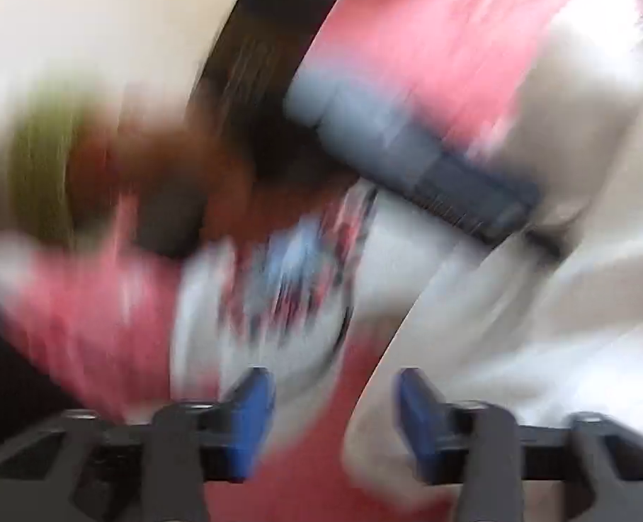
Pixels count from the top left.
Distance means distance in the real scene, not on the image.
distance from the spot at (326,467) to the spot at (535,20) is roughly 17.8 inches
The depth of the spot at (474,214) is 8.3 inches.
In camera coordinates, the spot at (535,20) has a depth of 18.3 inches.
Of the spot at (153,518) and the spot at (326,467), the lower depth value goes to the spot at (153,518).
